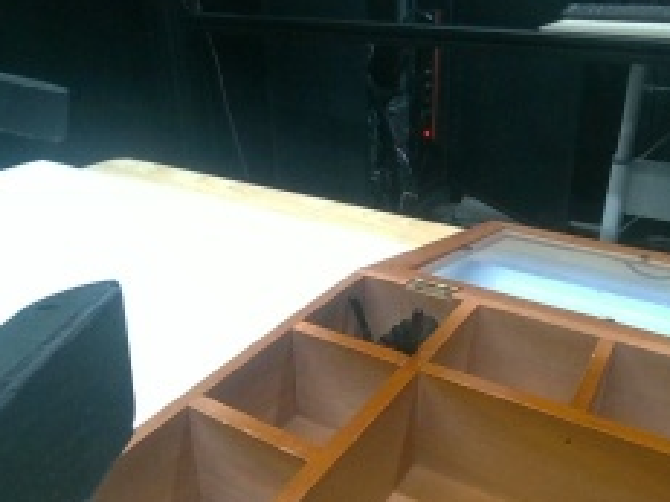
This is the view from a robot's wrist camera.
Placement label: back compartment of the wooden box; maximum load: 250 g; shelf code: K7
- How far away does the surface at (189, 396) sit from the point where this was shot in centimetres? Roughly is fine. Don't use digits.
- twenty-four centimetres
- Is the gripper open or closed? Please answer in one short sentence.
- The gripper is open.
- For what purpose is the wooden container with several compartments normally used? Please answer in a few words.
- Storing and organizing small items
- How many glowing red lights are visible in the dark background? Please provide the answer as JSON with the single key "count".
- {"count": 1}
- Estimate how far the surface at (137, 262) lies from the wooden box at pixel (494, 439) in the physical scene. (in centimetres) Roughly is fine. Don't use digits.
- thirty-two centimetres
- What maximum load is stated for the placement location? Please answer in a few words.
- 250 g
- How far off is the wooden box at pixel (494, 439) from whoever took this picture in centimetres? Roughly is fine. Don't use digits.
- twenty-four centimetres
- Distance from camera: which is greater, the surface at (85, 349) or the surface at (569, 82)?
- the surface at (569, 82)
